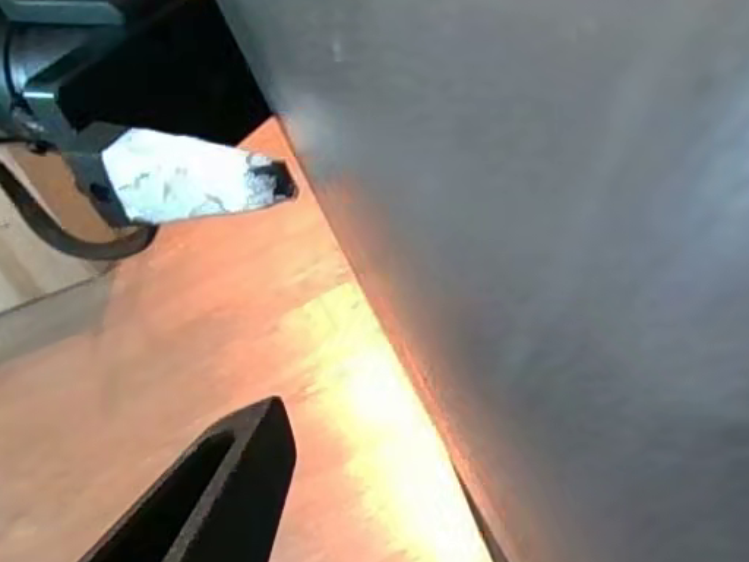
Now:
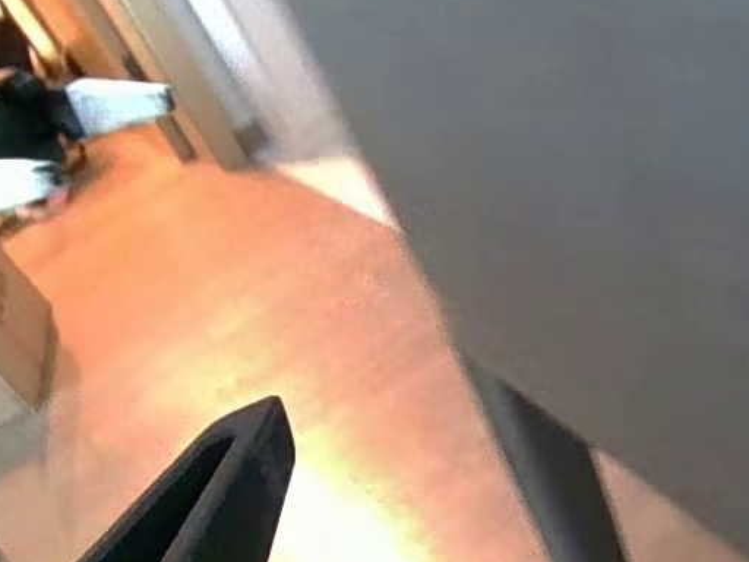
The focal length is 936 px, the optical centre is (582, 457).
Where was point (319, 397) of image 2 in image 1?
[376, 317]
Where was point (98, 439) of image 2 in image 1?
[154, 321]
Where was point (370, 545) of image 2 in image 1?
[391, 498]
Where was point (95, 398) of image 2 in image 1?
[160, 276]
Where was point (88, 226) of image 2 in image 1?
hidden
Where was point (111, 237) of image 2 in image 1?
hidden
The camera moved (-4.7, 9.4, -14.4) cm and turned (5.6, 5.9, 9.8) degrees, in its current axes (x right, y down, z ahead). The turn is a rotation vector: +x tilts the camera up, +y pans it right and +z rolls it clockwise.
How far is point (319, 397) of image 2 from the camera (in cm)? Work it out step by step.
Match in image 1: (376, 317)
Lens distortion: small
Corrected for the turn = (376, 317) rotated by (-5.6, -5.9, -9.8) degrees = (261, 452)
Disparity in x = 261 - 319 = -58 px
Pixels from centre = 261 - 582 = -321 px
Depth = (focal length * move right - pixels from centre * move ahead) / disparity = (936 * (-4.7) - (-321) * (-14.4)) / (-58) = (-4399.2 - 4622.4) / (-58) = -9021.6 / (-58) = 155.5 cm
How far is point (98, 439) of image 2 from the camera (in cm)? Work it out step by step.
Match in image 1: (154, 321)
Lens distortion: small
Corrected for the turn = (154, 321) rotated by (-5.6, -5.9, -9.8) degrees = (24, 495)
Disparity in x = 24 - 98 = -74 px
Pixels from centre = 24 - 582 = -558 px
Depth = (focal length * move right - pixels from centre * move ahead) / disparity = (936 * (-4.7) - (-558) * (-14.4)) / (-74) = (-4399.2 - 8035.2) / (-74) = -12434.4 / (-74) = 168.0 cm
